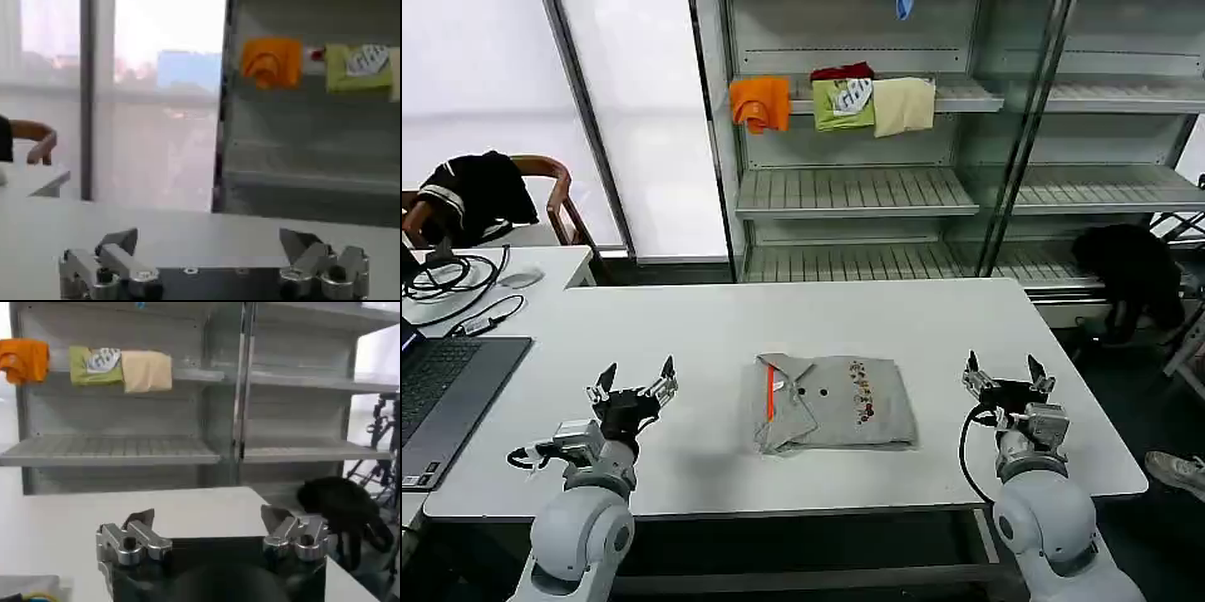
nearest to cam (the shelves at (337, 171)|the point at (3, 189)):
The point at (3, 189)
depth reading for the point at (340, 156):
4.8 feet
the point at (200, 192) depth value:
6.0 feet
